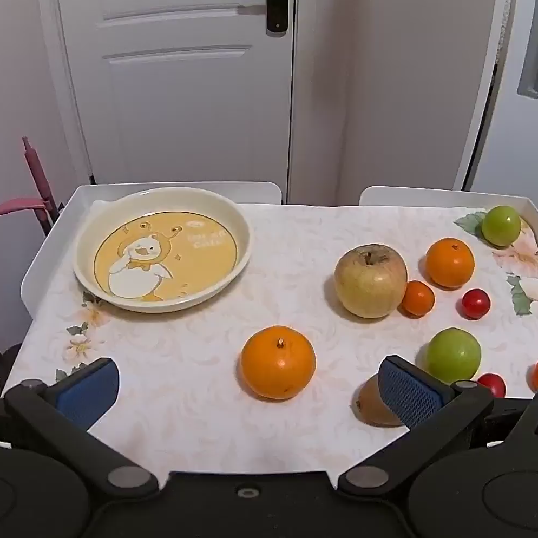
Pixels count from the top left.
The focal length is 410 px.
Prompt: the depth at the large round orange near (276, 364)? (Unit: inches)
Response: Estimated at 11.7 inches.

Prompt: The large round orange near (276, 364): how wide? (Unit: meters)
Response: roughly 0.058 meters

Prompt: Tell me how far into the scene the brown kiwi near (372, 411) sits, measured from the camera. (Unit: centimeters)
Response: Roughly 29.0 centimeters.

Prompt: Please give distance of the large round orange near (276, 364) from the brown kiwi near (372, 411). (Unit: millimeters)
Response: Estimated: 85 millimeters.

